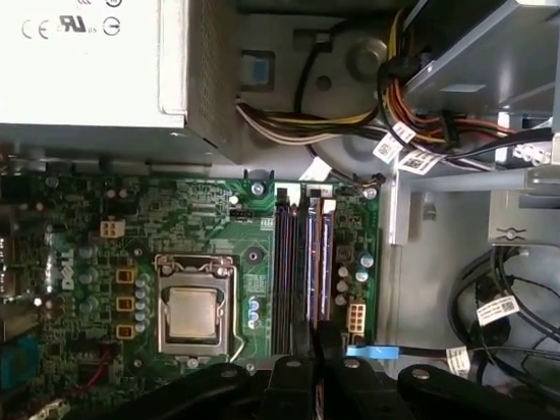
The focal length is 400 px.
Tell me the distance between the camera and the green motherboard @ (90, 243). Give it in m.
0.257 meters.
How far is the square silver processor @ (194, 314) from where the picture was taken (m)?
0.258 meters.
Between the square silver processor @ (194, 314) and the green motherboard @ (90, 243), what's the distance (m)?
0.081 meters.
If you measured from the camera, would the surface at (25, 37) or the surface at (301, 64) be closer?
The surface at (25, 37).
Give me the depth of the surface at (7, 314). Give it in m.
0.254 meters.
